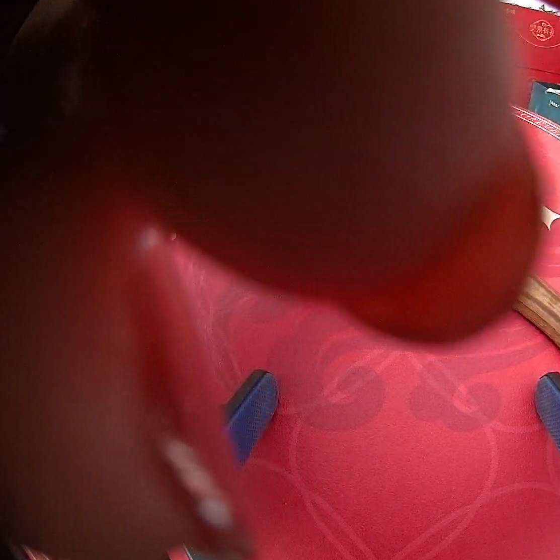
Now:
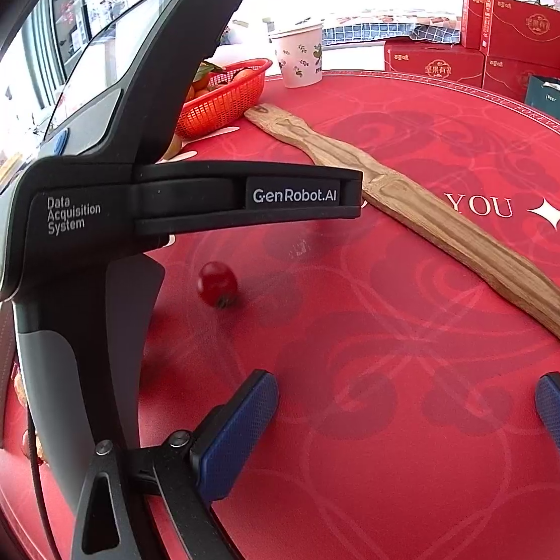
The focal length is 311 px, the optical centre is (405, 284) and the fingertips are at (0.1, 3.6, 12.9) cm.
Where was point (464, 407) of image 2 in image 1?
[451, 403]
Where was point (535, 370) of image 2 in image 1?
[525, 368]
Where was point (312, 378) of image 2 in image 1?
[302, 370]
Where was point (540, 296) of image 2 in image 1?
[531, 295]
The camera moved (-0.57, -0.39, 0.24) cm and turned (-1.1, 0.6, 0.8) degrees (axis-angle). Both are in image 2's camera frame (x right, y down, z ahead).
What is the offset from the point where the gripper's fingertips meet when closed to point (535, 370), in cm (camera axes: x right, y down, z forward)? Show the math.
In image 1: (525, 368)
Lens distortion: too large to triangulate
Depth by eye ≈ 11.8 cm
Right of the camera ≈ 5.4 cm
Down from the camera ≈ 3.6 cm
From the fingertips = (right, down, depth) - fingertips = (5.4, 3.6, 11.8) - (0.1, 3.6, 12.9) = (5.3, 0.0, -1.1) cm
Between the fingers? no
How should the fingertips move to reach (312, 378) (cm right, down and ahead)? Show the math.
In image 1: (302, 370)
Lens distortion: small
With the camera's turn undone = (302, 370) rotated by (1.1, -0.6, -0.8) degrees = (300, 365)
Disparity in y = 365 - 378 = -13 px
Pixels from centre = 365 - 284 = 81 px
Depth = (focal length × move down - pixels from centre × move ahead) / disparity = (311 × (-0.39) - 81 × 0.24) / (-13) = (-121.29 - 19.44) / (-13) = -140.73 / (-13) = 10.8 cm
Right of the camera ≈ -3.4 cm
Down from the camera ≈ 3.5 cm
From the fingertips = (right, down, depth) - fingertips = (-3.4, 3.5, 10.8) - (0.1, 3.6, 12.9) = (-3.5, -0.1, -2.1) cm
Between the fingers? maybe
